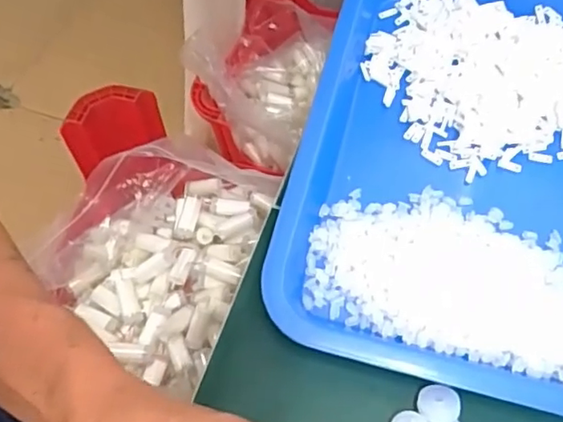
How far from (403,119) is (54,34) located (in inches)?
63.66

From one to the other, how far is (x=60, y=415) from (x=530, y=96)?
0.31m

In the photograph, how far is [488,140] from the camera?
1.159 ft

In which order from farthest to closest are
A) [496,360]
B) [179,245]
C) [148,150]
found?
[179,245] → [148,150] → [496,360]

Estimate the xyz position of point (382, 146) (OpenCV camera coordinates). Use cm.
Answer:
(6.5, -4.2, 37.0)

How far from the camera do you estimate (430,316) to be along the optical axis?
1.022ft

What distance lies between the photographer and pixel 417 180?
0.35 metres

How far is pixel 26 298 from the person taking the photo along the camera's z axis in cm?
28.5

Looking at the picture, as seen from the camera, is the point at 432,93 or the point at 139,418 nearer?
the point at 139,418

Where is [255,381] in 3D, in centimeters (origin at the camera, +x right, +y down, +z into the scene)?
(-1.3, 9.1, 31.8)

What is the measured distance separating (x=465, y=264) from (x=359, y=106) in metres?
0.13

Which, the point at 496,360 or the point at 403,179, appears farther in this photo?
the point at 403,179

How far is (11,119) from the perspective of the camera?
4.498 ft

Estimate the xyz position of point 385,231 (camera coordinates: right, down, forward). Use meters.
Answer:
(0.061, 0.012, 0.337)

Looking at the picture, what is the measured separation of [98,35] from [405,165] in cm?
153.2

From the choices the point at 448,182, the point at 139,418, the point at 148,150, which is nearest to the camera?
the point at 139,418

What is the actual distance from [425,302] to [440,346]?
2.4 centimetres

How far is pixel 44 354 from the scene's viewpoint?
26.4cm

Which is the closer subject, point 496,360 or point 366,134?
point 496,360

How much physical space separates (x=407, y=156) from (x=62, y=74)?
1605 mm

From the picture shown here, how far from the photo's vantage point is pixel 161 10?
1598 millimetres

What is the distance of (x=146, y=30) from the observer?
1645mm

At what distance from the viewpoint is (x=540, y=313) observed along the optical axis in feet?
1.01
